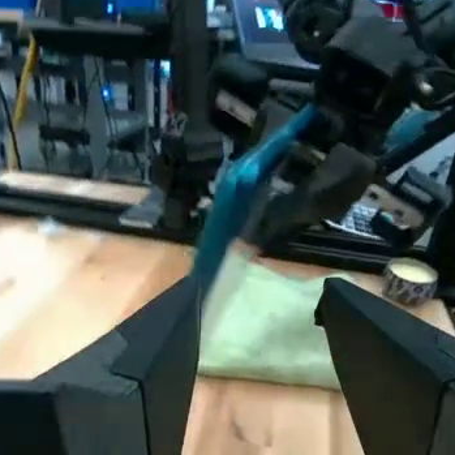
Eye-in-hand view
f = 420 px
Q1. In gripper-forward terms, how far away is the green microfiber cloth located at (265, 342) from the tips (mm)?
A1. 263

